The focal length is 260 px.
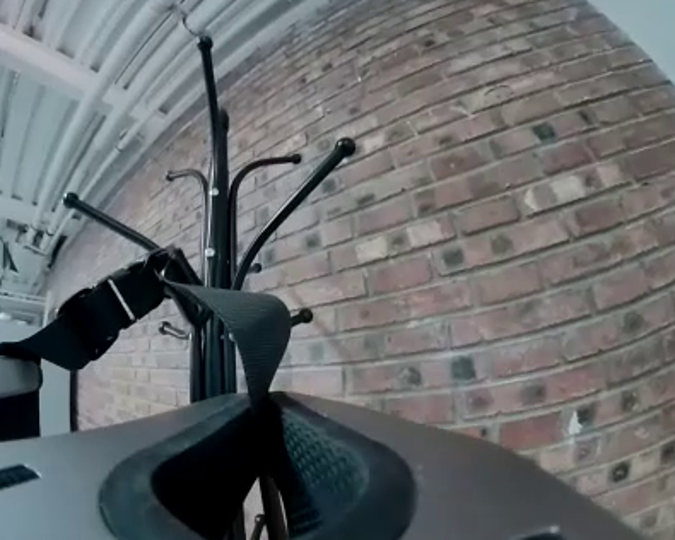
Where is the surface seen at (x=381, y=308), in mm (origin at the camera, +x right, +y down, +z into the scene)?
(81, 69, 480)

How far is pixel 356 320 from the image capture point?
492 millimetres

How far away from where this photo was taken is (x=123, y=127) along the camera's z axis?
1004 millimetres

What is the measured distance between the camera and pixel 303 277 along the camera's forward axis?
1.821 feet

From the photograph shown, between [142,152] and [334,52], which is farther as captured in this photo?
[142,152]

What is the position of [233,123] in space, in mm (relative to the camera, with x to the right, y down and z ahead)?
(-357, -544, 814)

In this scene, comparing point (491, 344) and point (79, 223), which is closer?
point (491, 344)

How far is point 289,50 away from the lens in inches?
30.87

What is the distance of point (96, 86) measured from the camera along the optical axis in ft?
2.264

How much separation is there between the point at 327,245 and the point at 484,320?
32.2cm

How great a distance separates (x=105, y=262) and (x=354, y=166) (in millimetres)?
1474

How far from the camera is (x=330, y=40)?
70.4 centimetres

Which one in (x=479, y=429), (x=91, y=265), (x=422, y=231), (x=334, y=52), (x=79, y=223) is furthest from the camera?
(x=79, y=223)

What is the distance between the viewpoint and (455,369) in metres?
0.411

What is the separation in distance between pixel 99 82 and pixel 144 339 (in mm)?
1199

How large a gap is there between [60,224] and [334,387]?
8.654 ft

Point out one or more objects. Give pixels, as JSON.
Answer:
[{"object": "rack", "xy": [212, 200]}, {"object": "strap", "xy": [257, 395]}]

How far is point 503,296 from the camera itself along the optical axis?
0.407m
